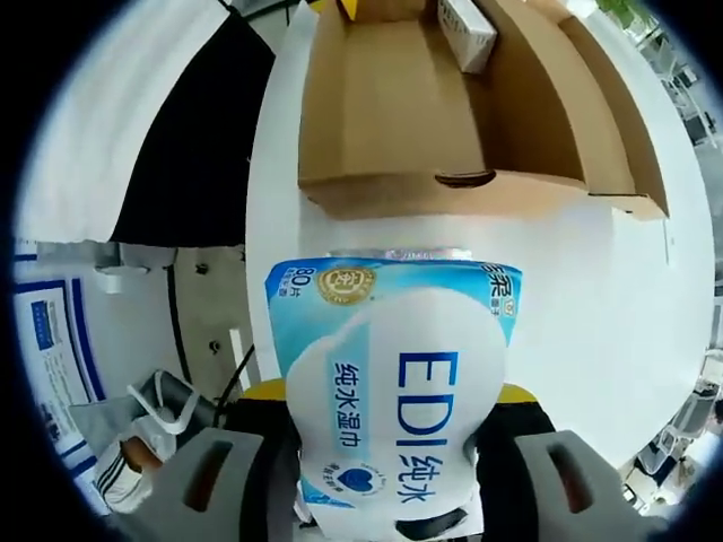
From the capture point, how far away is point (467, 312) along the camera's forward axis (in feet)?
0.21

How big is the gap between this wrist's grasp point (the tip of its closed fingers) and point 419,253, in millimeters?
95

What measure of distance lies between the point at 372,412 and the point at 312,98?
0.16m

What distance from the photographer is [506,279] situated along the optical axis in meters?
0.08

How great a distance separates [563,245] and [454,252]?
0.373ft

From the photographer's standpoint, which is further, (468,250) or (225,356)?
(225,356)

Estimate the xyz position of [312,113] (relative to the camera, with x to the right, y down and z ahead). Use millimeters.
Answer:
(-39, -95, 111)

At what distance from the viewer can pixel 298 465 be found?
2.50 inches

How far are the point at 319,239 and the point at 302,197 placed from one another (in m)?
0.04

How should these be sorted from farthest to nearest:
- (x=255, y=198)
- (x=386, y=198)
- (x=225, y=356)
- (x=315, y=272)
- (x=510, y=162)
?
(x=225, y=356)
(x=255, y=198)
(x=510, y=162)
(x=386, y=198)
(x=315, y=272)

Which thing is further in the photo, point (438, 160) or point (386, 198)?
point (438, 160)

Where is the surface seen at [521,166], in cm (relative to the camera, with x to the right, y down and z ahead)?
(11.3, -8.7, 15.1)

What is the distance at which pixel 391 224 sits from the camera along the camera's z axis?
0.19 m

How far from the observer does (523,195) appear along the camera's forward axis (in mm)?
113

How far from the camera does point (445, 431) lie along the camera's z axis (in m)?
0.06

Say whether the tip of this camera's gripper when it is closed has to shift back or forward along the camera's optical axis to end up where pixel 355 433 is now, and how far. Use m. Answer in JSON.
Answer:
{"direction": "back", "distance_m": 0.063}

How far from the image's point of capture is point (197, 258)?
100.6 cm

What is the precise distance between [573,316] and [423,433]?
0.21m

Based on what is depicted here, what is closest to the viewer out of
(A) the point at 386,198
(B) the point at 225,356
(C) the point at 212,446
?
(C) the point at 212,446

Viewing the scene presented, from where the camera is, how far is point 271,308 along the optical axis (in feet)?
0.25

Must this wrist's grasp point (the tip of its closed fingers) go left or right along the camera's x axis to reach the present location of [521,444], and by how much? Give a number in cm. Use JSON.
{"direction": "right", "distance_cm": 3.1}

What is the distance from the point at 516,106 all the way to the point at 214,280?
1.29 m

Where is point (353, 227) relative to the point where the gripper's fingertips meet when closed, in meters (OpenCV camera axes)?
(-0.033, -0.095, 0.061)

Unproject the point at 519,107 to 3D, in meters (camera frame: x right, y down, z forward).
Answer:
(0.110, -0.133, 0.128)

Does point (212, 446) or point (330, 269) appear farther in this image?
point (330, 269)

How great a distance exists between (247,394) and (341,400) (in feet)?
0.14

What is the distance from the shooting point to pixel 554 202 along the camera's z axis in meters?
0.11
